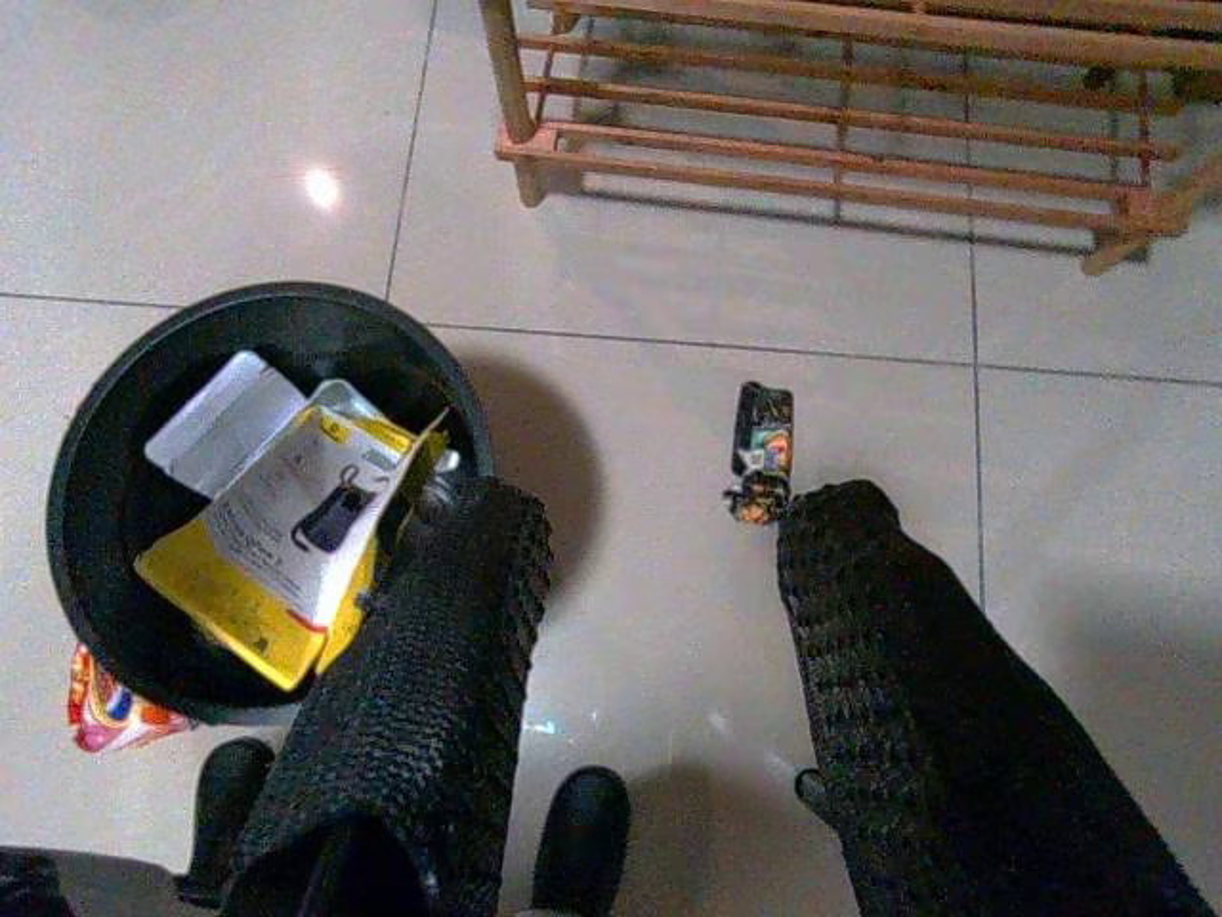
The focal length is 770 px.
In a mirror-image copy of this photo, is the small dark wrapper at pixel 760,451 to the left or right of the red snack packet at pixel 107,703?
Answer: left
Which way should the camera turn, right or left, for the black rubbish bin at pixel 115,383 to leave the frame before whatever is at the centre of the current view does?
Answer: right
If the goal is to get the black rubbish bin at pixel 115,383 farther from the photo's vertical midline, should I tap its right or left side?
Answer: right
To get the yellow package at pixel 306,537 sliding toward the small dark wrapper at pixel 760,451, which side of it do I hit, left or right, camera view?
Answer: left
